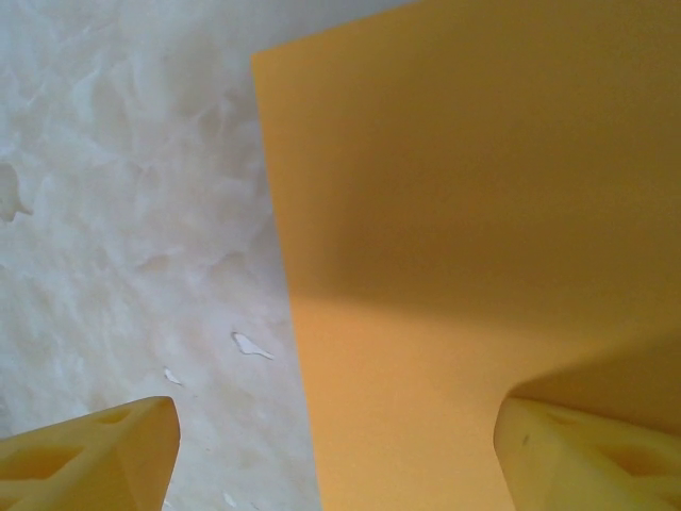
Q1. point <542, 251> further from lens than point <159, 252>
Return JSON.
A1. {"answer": false}

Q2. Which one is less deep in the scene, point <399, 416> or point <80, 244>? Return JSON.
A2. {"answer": "point <399, 416>"}

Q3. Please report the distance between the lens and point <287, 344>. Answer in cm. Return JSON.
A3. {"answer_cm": 12.2}

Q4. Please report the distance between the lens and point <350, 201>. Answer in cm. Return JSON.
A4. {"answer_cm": 9.5}

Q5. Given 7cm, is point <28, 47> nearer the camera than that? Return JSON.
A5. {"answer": false}

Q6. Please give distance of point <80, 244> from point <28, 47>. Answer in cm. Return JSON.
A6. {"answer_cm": 7.6}

